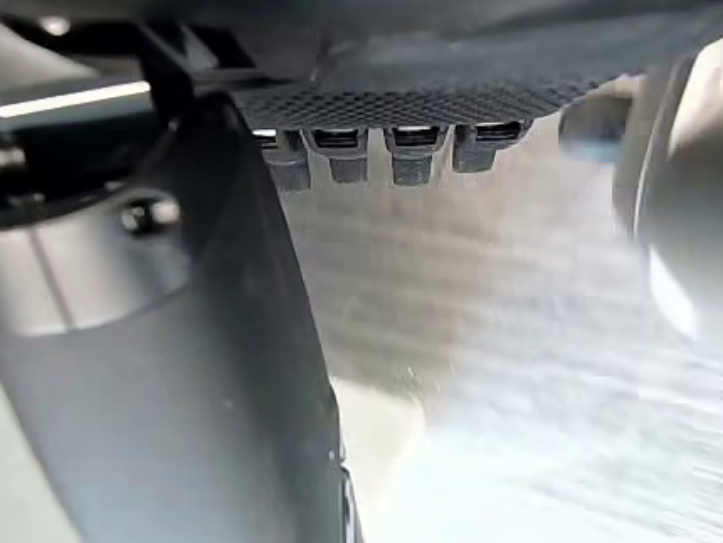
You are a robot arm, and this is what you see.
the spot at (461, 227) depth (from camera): 0.67 metres
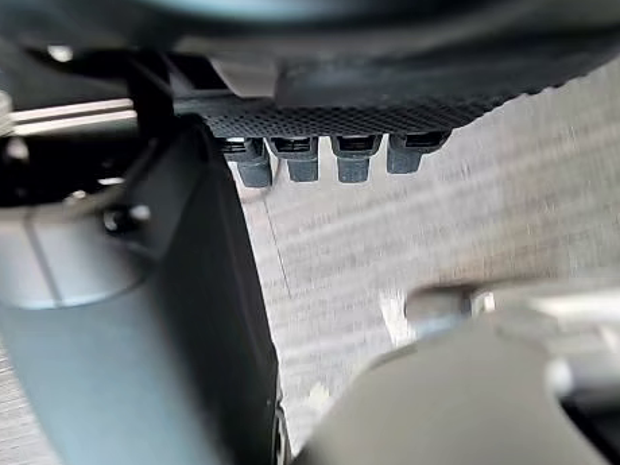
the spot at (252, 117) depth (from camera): 0.07 metres
